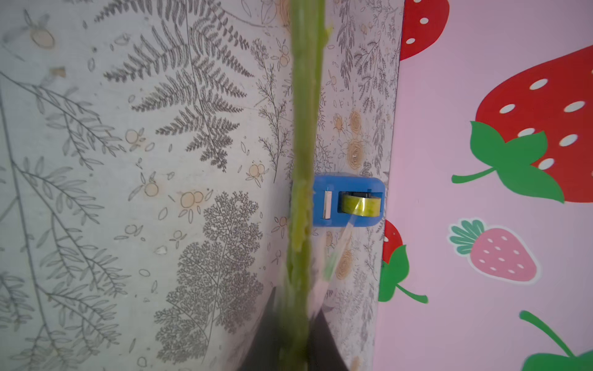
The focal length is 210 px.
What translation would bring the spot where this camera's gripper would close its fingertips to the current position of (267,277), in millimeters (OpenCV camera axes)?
(-28, 40, 117)

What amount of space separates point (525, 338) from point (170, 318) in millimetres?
424

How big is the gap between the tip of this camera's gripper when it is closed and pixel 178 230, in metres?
0.107

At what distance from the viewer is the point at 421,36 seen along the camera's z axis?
0.378 m

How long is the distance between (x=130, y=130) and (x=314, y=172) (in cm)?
17.3

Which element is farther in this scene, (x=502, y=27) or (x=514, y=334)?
(x=502, y=27)

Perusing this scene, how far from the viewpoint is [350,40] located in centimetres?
27.3

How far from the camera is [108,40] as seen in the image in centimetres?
12.4

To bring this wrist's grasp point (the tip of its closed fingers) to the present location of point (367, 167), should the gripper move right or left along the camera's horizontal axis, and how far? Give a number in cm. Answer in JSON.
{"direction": "right", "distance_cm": 11.4}

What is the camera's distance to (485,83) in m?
0.312

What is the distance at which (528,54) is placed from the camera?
281 mm

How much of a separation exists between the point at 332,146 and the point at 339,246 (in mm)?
130

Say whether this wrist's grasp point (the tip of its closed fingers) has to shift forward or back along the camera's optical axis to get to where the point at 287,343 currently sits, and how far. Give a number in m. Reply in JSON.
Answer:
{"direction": "back", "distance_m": 0.023}

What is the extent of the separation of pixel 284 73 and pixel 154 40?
0.110 meters

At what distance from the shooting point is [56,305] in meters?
0.118

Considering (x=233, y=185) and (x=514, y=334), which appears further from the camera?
(x=514, y=334)

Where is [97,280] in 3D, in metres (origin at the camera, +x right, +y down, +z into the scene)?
(-0.122, 0.057, 0.128)

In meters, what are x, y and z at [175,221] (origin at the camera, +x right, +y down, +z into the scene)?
(-0.087, 0.027, 0.154)

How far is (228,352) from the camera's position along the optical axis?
0.190 m

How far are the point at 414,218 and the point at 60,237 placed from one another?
43.6 centimetres

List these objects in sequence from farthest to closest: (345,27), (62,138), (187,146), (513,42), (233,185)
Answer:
1. (513,42)
2. (345,27)
3. (233,185)
4. (187,146)
5. (62,138)

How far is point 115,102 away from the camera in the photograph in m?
0.128

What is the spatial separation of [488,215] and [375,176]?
0.543 feet

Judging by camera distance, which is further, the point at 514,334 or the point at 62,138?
the point at 514,334

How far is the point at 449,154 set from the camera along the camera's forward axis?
0.341 metres

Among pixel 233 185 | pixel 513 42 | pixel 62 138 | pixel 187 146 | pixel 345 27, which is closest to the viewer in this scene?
pixel 62 138

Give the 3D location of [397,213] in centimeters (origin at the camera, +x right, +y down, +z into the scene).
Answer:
(20.0, 5.6, 39.6)
